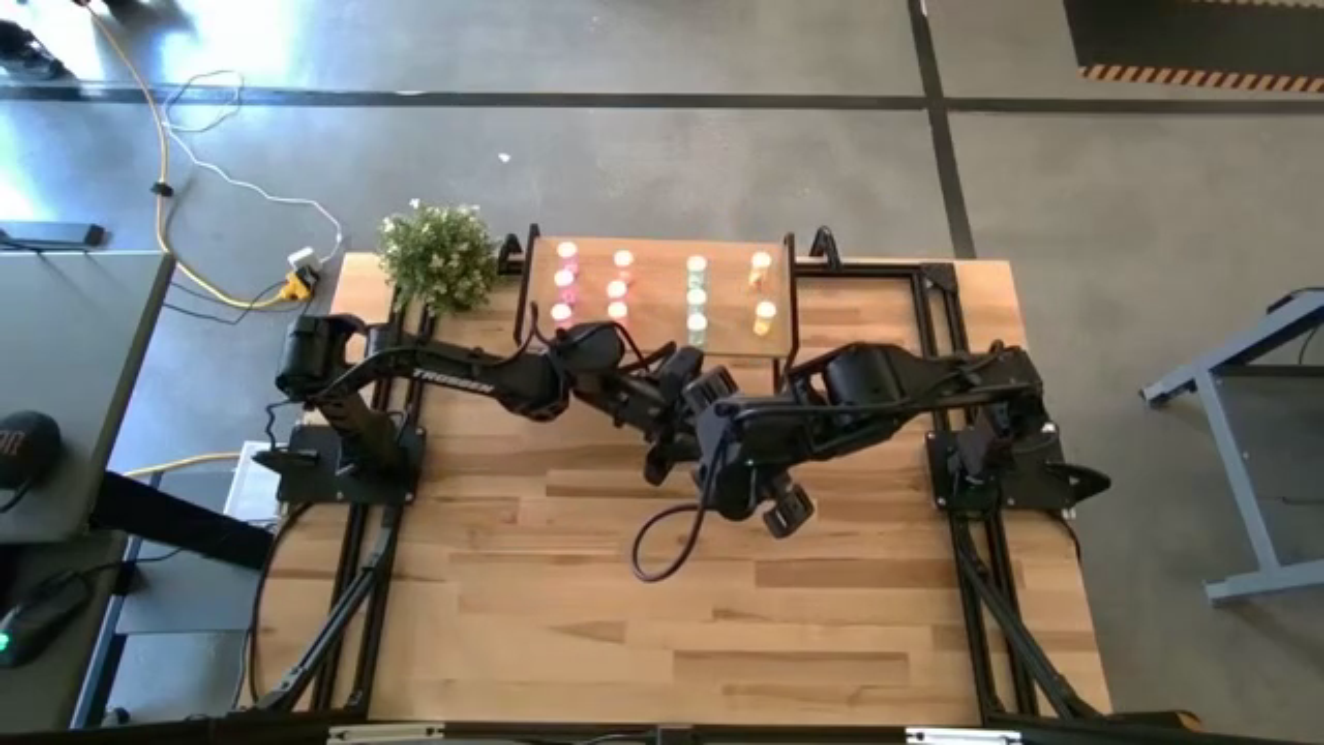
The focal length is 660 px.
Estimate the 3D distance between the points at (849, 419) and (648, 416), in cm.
28.2
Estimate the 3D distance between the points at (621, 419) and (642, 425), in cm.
2.8
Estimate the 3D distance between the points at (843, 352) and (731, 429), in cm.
11.2
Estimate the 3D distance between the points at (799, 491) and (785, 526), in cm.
4.2
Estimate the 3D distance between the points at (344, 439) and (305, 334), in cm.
22.4
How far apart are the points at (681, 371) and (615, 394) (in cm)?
10.4
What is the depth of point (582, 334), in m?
0.71
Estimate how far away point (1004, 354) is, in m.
0.61
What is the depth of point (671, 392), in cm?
70.9
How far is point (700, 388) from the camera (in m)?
0.65
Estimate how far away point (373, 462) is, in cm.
91.3
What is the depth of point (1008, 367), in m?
0.60
